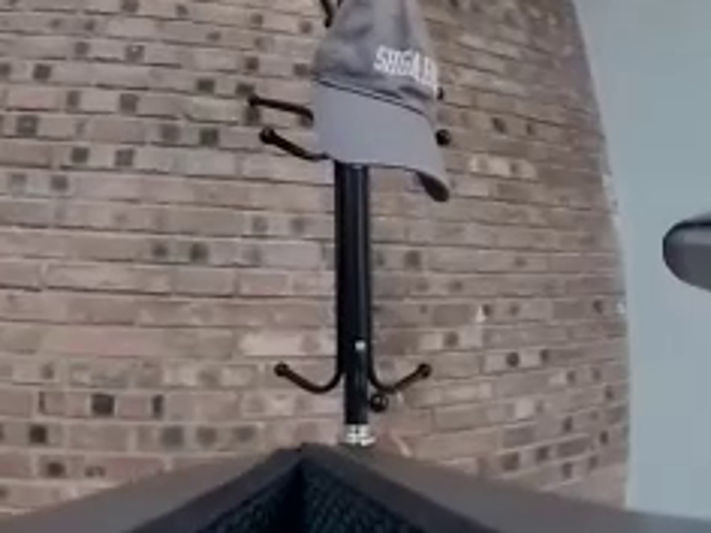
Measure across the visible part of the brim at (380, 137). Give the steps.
Real span: about 12.4 cm
Endpoints: (314, 112), (440, 160)
Span in pixels = sqrt((440 - 314)^2 + (160 - 112)^2) = 135 px
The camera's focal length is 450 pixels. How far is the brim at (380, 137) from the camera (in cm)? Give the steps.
Distance from the camera = focal length * real span / span in pixels = 450 * 12.4 / 135 = 41.3 cm
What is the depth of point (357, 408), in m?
0.594
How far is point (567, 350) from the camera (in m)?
1.061
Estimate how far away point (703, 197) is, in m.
0.954
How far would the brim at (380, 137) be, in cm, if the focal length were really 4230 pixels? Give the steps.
Distance from the camera = focal length * real span / span in pixels = 4230 * 12.4 / 135 = 388.5 cm
